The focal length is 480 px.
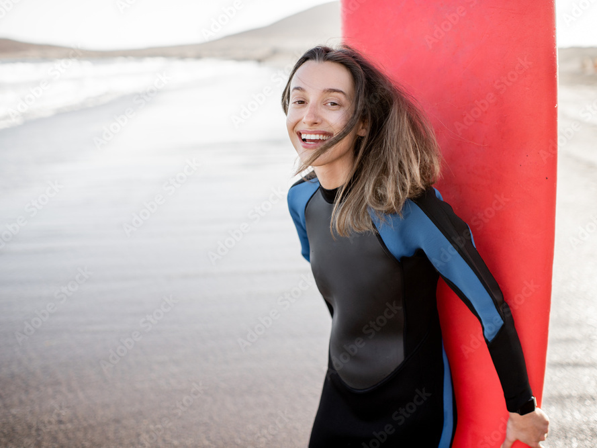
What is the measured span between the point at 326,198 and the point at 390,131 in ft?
0.94

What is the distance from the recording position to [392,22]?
1.51 meters

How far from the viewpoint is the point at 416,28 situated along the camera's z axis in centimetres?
145

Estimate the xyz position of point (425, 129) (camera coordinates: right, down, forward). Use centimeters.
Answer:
(35, -26, 133)

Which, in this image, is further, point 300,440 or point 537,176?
point 300,440

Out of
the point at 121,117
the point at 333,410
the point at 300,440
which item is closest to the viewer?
the point at 333,410

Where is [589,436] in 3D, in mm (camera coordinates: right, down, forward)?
(1350, 985, 2211)

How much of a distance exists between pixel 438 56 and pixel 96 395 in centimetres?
245

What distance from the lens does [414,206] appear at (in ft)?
3.98

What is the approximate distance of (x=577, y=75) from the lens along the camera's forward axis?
2075 cm

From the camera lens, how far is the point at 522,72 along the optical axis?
1279 mm

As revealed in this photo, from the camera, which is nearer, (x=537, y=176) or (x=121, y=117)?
(x=537, y=176)

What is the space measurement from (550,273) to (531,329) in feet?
0.56

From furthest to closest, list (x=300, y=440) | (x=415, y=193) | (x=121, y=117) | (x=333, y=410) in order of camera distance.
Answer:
(x=121, y=117), (x=300, y=440), (x=333, y=410), (x=415, y=193)

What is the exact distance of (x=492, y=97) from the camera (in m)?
1.32

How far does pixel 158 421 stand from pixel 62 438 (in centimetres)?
45

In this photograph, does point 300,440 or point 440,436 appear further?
point 300,440

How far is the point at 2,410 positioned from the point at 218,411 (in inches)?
44.9

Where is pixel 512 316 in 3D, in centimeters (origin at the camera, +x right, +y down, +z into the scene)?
(58, 25, 129)

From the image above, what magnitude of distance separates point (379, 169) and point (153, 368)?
2184mm

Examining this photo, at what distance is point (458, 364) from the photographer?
1.49 m

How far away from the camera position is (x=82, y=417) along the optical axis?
2525mm

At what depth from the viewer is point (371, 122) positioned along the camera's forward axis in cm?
136
